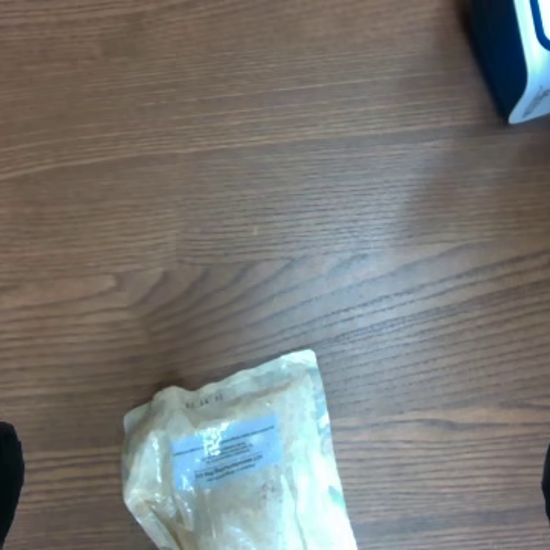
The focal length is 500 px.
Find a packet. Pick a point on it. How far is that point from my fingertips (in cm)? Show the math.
Where the fingertips would meet: at (271, 452), depth ≈ 9.5 cm
Packet: at (231, 471), depth ≈ 32.7 cm
Forward = object depth - fingertip depth = 32.7 - 9.5 = 23.2 cm
Right of the fingertips ≈ -2.8 cm
Down from the fingertips ≈ 9.4 cm
Total distance = √(forward² + right² + down²) = √(23.2² + (-2.8)² + 9.4²) = 25.2 cm
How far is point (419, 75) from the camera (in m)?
0.388
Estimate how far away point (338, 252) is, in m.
0.370
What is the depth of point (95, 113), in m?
0.382
